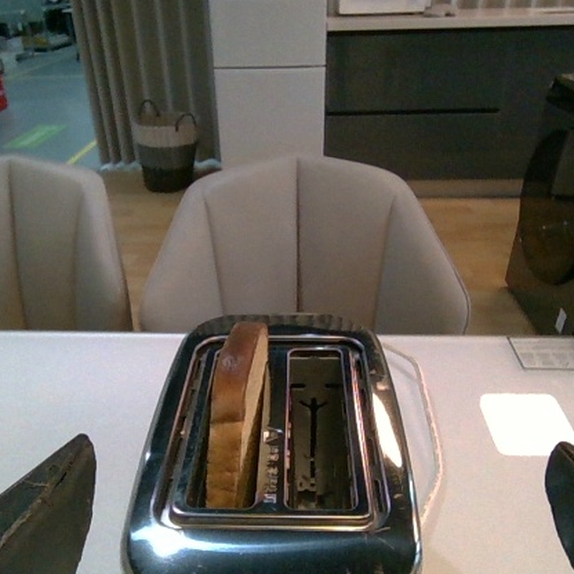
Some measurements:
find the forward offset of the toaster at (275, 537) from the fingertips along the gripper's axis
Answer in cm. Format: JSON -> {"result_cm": 10.8}
